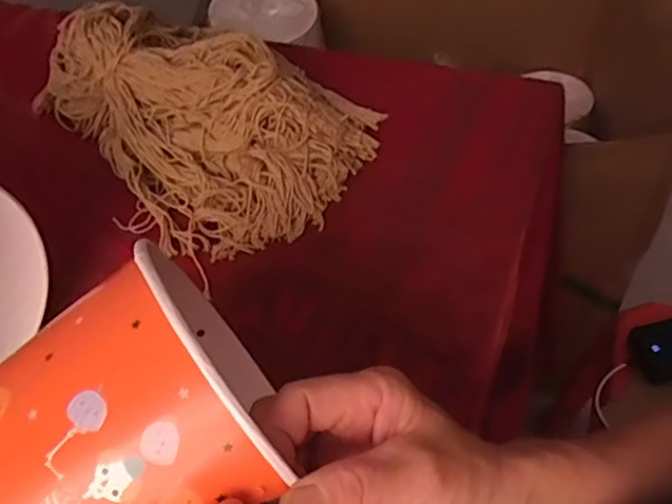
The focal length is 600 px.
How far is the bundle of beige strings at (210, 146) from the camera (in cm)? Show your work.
Opposite edges: (57, 30), (338, 202)
Real size ≈ 28.1 cm
Size in the image = √((338 − 57)² + (202 − 30)²) = 329 px
Distance = focal length × real size ÷ size in the image = 600 × 28.1 ÷ 329 = 51.2 cm
